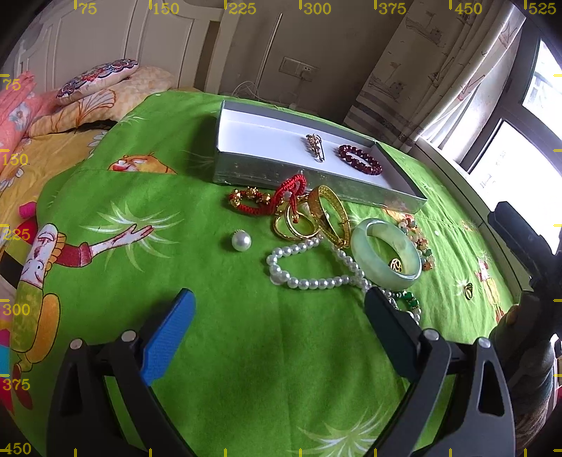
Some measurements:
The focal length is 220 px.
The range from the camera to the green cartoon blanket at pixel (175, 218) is 15.1 cm.
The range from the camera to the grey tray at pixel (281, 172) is 19.0 cm.
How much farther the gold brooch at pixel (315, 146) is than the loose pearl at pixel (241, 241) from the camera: 14.6 cm.
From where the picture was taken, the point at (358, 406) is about 9.8 cm away.
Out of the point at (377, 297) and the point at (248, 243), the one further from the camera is the point at (248, 243).
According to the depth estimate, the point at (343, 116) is 107.3 cm from the camera.
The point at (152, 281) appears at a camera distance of 11.5 cm.
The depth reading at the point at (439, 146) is 69.9 cm.
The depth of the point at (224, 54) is 70.4 cm.
